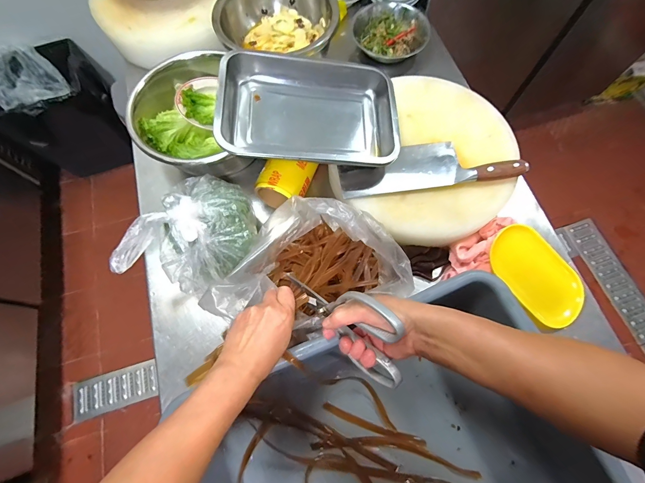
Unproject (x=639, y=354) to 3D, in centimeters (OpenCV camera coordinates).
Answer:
(139.0, 49.5, 129.4)

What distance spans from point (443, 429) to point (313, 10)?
0.846 metres

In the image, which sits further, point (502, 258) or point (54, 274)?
point (54, 274)

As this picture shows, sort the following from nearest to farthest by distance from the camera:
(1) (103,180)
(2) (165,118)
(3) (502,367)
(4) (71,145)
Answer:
(3) (502,367) → (2) (165,118) → (4) (71,145) → (1) (103,180)

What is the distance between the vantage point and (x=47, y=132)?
115.5cm

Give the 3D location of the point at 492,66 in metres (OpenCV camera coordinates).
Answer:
(0.745, -0.765, 1.318)

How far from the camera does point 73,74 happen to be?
1.071 metres

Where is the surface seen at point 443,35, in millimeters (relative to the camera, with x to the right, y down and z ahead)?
(597, -1013, 1485)

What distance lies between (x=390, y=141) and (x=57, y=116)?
126.7 centimetres

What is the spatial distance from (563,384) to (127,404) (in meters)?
1.459

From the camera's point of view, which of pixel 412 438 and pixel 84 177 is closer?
pixel 412 438

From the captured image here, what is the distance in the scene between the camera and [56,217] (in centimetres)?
137.6

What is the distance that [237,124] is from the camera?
1.784 feet

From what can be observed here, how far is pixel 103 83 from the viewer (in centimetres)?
126.2

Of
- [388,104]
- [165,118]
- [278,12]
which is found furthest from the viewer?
[278,12]

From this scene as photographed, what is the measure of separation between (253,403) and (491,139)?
65.6cm

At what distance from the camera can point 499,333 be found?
0.295 meters

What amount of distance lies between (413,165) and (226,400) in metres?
0.495

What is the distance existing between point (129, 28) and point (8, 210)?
0.934 m

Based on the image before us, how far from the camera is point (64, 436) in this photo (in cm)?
112.7

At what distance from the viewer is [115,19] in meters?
0.675

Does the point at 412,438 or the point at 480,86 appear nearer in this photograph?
the point at 412,438

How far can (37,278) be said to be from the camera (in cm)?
118.1
